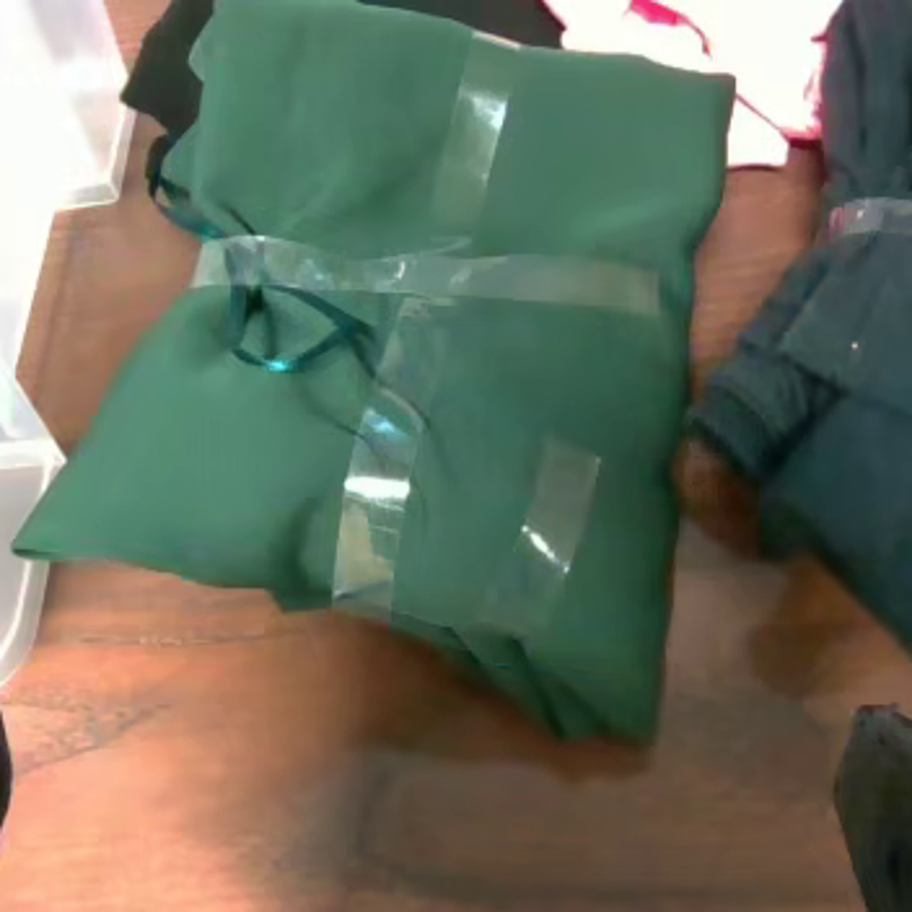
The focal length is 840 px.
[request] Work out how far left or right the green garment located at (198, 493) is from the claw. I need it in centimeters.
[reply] 4.5 to the left
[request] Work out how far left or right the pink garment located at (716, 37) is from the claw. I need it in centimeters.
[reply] 9.6 to the right
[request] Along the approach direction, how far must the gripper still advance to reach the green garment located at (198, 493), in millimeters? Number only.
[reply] 78
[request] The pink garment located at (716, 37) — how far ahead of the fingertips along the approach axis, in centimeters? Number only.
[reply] 23.9
